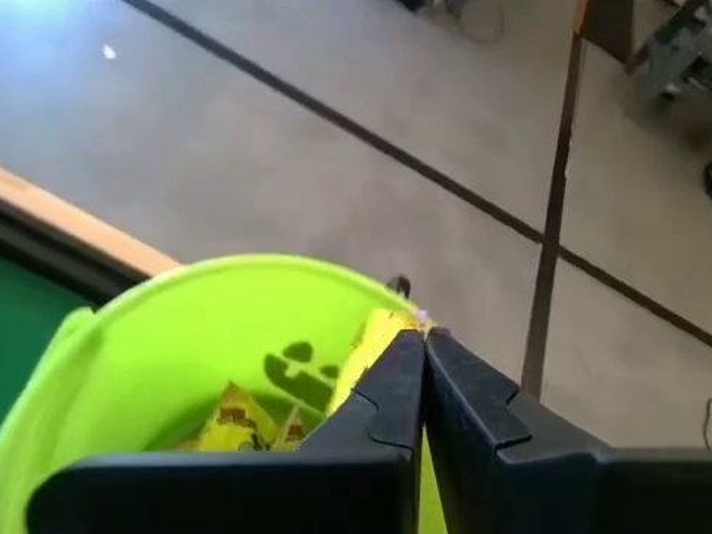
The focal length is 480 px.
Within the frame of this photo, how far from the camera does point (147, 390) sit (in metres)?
0.183

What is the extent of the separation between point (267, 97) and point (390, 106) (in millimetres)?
509

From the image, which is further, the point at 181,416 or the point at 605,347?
the point at 605,347

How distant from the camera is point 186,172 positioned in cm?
139.2

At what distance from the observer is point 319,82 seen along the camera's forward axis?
1.829 m

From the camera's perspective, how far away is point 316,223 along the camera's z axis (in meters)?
1.466

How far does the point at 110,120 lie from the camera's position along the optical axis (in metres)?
1.390

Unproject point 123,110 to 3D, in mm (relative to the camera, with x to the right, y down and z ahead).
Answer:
(-674, -456, 1426)

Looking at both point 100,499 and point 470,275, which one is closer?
point 100,499

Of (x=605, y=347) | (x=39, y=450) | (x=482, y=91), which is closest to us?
(x=39, y=450)

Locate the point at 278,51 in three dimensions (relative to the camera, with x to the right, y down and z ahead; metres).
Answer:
(-0.293, -0.818, 1.830)

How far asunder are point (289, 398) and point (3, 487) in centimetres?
12.5

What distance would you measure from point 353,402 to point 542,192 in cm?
212.0

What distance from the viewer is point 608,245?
1.988 m

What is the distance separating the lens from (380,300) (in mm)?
178

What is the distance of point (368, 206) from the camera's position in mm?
1584

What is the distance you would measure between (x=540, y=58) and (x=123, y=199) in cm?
241.2

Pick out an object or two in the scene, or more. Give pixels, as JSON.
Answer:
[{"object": "yellow packet", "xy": [373, 344]}]
